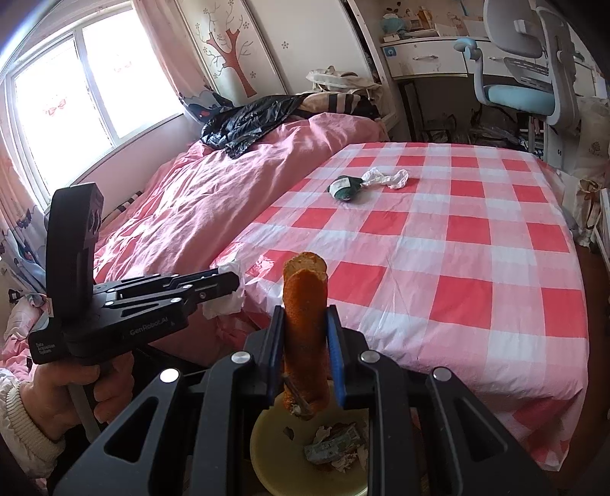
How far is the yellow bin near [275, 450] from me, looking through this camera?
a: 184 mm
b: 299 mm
b: 299 mm
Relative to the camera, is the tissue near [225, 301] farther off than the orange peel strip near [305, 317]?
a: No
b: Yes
b: Yes
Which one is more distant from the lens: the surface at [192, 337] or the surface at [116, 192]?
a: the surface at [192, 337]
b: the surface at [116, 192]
b: the surface at [116, 192]
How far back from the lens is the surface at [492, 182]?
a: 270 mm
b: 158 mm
a: 270 mm
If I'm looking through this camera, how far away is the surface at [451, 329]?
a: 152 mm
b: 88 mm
a: 152 mm
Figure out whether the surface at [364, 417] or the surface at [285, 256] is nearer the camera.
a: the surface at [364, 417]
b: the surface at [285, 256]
b: the surface at [285, 256]
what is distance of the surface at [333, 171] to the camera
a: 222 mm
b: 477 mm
b: 477 mm
